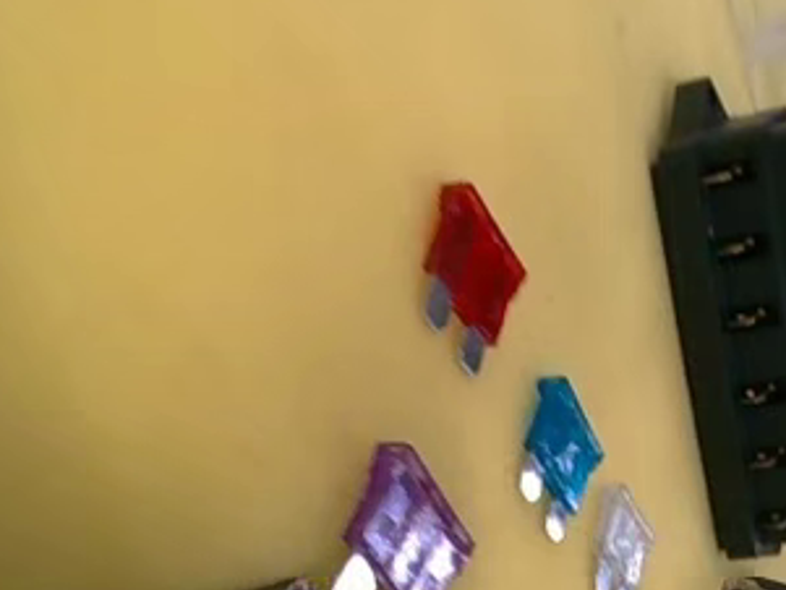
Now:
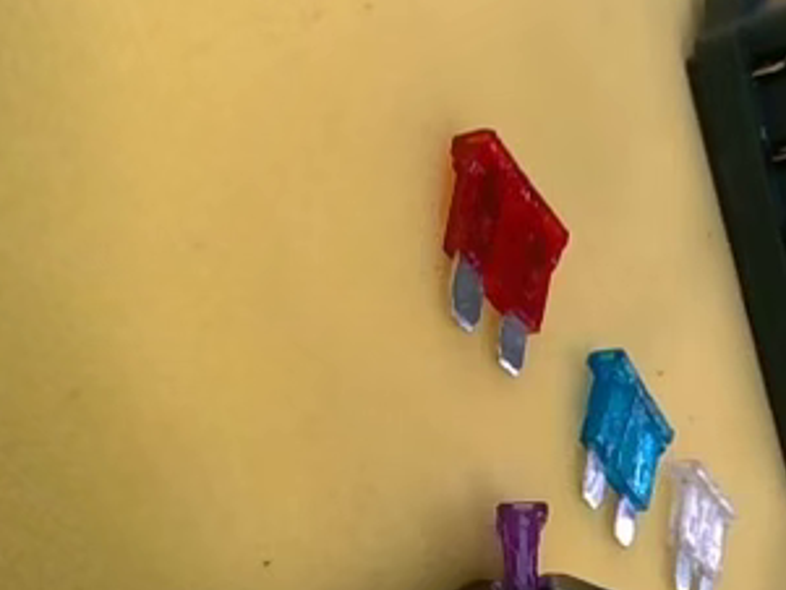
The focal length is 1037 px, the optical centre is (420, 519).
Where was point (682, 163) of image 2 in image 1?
[639, 246]
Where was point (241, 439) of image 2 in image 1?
[254, 367]
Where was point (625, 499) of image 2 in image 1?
[557, 502]
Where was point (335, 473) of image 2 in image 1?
[321, 411]
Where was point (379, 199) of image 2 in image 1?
[378, 219]
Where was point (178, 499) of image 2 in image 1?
[205, 397]
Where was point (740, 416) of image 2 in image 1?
[672, 466]
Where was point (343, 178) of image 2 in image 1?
[352, 198]
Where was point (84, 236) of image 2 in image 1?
[163, 200]
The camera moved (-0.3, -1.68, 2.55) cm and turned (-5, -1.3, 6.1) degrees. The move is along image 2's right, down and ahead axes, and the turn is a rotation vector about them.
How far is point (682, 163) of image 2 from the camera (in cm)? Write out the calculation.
In image 1: (639, 246)
Lens distortion: small
With the camera's turn undone = (639, 246) rotated by (5, 1.3, -6.1) degrees = (634, 121)
Parallax in x = 634 - 682 = -48 px
Pixels from centre = 634 - 420 = 214 px
Depth = (focal length * move right - pixels from centre * move ahead) / parallax = (1037 * (-0.3) - 214 * 2.55) / (-48) = (-311.1 - 545.7) / (-48) = -856.8 / (-48) = 17.8 cm
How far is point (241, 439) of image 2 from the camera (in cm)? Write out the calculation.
In image 1: (254, 367)
Lens distortion: small
With the camera's turn undone = (254, 367) rotated by (5, 1.3, -6.1) degrees = (255, 292)
Parallax in y = 292 - 439 = -147 px
Pixels from centre = 292 - 519 = -227 px
Depth = (focal length * move down - pixels from centre * move ahead) / parallax = (1037 * (-1.68) - (-227) * 2.55) / (-147) = (-1742.16 - (-578.85)) / (-147) = -1163.31 / (-147) = 7.9 cm
